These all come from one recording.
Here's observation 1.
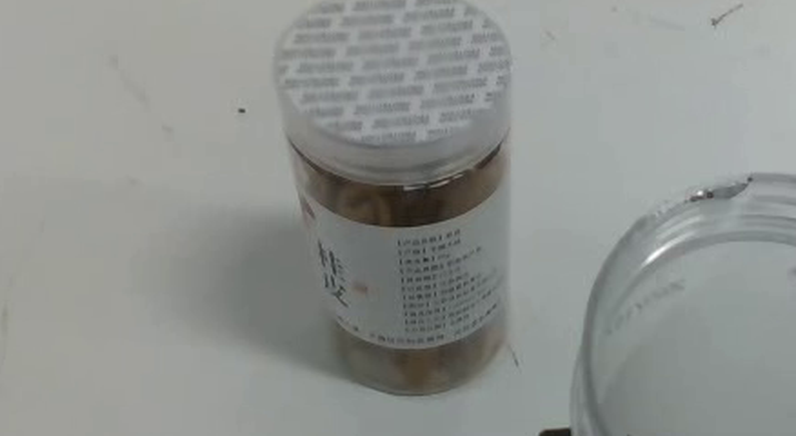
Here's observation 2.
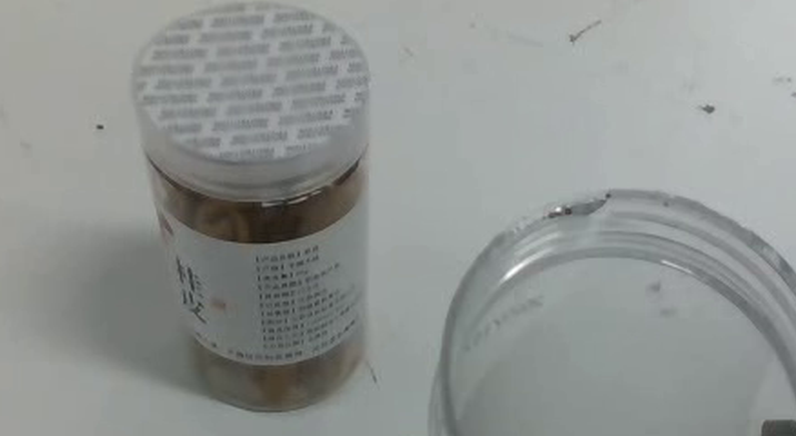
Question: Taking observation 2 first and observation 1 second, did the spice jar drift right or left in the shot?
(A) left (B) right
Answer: B

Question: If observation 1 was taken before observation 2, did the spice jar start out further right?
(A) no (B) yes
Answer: B

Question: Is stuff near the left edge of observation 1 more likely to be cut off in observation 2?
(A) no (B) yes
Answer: B

